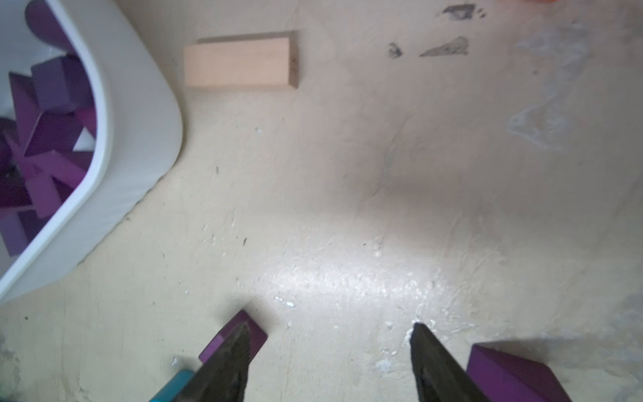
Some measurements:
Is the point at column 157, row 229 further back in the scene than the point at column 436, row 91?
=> Yes.
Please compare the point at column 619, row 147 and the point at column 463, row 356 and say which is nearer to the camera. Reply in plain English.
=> Of the point at column 619, row 147 and the point at column 463, row 356, the shallower in depth is the point at column 619, row 147.
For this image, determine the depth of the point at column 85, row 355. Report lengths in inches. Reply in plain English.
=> The z-distance from the camera to the point at column 85, row 355 is 10.7 inches.
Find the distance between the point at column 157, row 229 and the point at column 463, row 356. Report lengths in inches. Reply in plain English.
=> distance from the point at column 157, row 229 to the point at column 463, row 356 is roughly 9.7 inches
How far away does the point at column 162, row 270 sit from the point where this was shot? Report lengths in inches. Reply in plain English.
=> Looking through the camera, the point at column 162, row 270 is about 8.9 inches away.
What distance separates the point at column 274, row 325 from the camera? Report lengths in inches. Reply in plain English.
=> In this image, the depth of the point at column 274, row 325 is roughly 7.9 inches.
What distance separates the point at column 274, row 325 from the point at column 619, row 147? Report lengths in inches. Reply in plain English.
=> The real-world distance between the point at column 274, row 325 and the point at column 619, row 147 is approximately 9.2 inches.
